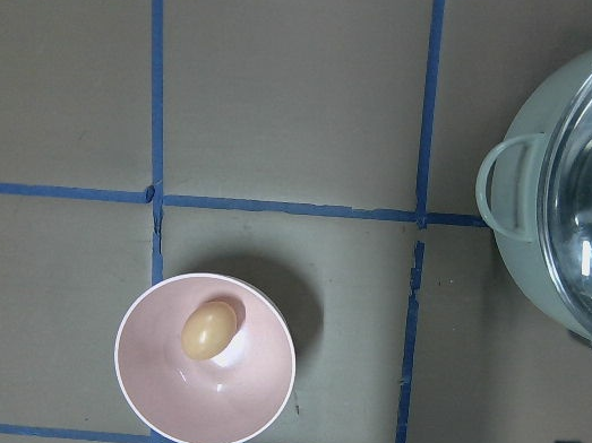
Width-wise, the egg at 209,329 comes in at 5.5 cm.
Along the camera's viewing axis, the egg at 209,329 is 45.5 cm out.
